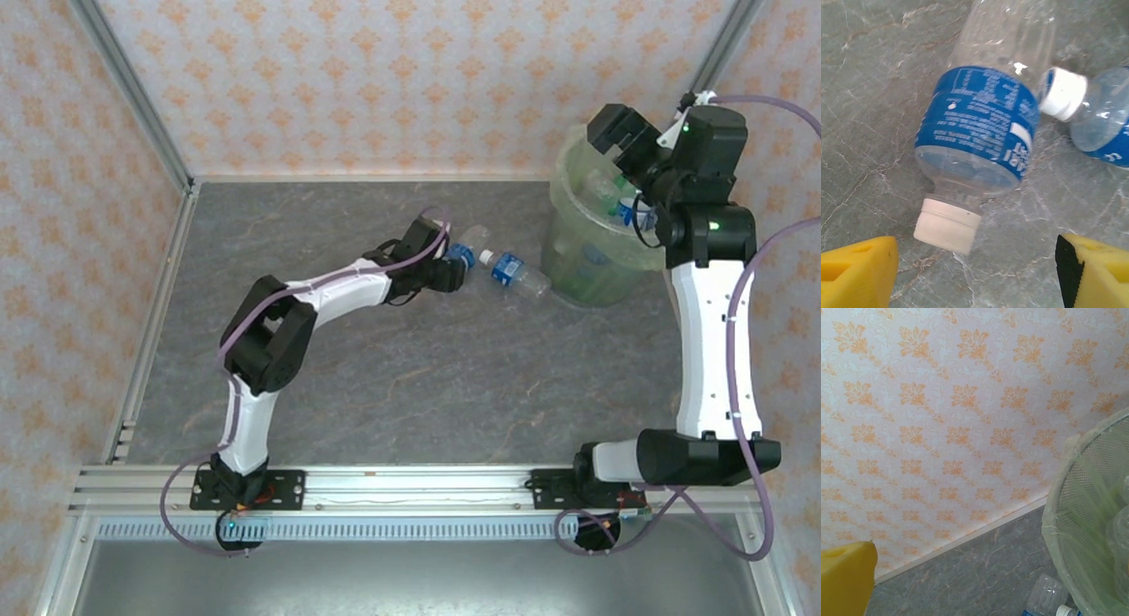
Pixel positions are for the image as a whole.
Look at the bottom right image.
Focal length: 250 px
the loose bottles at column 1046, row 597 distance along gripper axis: 23.3 centimetres
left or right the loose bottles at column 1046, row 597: right
